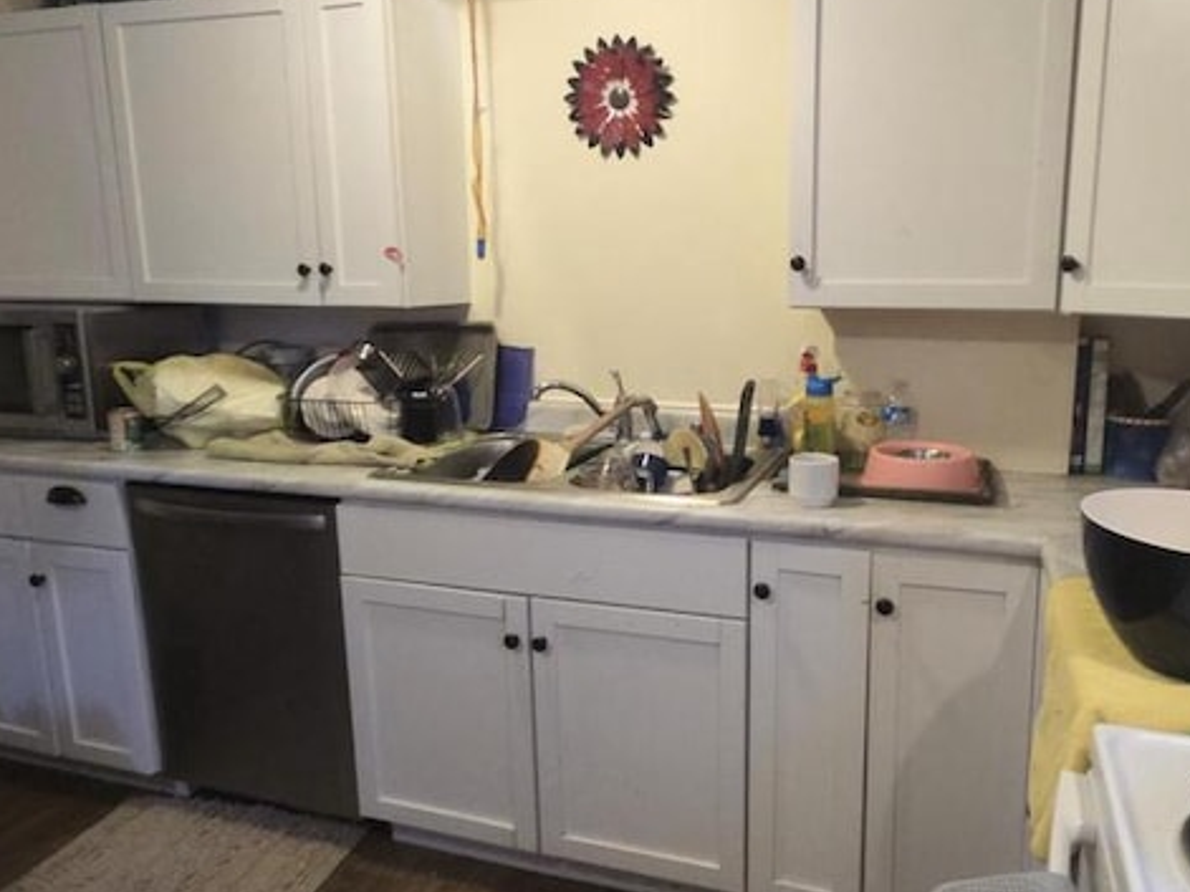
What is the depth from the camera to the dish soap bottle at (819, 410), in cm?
191.3
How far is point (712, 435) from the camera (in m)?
1.836
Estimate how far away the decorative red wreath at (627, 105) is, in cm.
217.0
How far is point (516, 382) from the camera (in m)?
2.367
